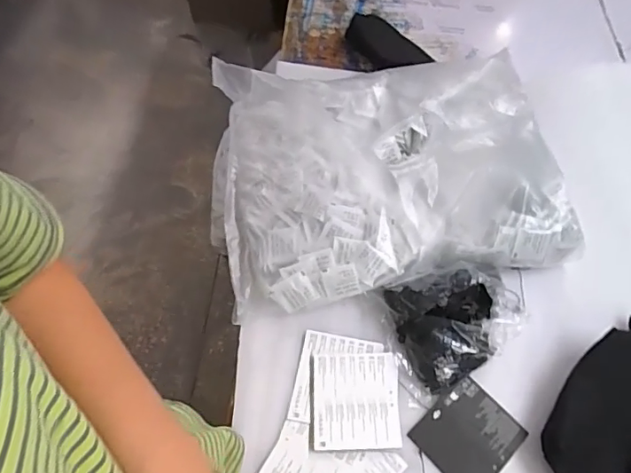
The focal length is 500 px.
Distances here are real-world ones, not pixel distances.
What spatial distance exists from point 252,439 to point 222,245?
0.959 metres

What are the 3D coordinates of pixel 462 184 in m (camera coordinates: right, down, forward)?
(0.169, -0.060, 0.565)

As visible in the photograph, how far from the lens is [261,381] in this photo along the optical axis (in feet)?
1.837

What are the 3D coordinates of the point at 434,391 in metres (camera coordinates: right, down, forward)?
(0.131, 0.170, 0.545)

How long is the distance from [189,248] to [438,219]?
3.493ft

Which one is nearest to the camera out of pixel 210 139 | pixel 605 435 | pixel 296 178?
pixel 605 435

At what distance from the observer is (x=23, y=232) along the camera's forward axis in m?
0.301

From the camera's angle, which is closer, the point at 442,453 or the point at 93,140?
the point at 442,453

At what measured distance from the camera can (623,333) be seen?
21.78 inches

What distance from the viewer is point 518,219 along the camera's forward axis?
1.927 ft

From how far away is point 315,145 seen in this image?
639 mm

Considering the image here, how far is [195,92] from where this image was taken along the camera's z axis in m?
1.834

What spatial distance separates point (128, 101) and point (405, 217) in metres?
1.646

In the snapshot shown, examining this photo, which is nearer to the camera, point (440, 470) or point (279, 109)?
point (440, 470)

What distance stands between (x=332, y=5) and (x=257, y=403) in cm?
74.2

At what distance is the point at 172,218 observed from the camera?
1566 millimetres

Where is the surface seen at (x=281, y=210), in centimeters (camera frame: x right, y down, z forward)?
(-4.1, -3.1, 60.5)

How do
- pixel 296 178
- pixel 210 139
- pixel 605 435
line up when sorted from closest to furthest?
1. pixel 605 435
2. pixel 296 178
3. pixel 210 139

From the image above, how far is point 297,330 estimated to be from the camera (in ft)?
1.928

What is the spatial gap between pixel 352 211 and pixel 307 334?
0.497ft

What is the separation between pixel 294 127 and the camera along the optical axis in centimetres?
64.2

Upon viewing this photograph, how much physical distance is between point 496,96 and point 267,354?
47.6 cm

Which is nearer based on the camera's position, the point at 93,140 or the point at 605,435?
the point at 605,435
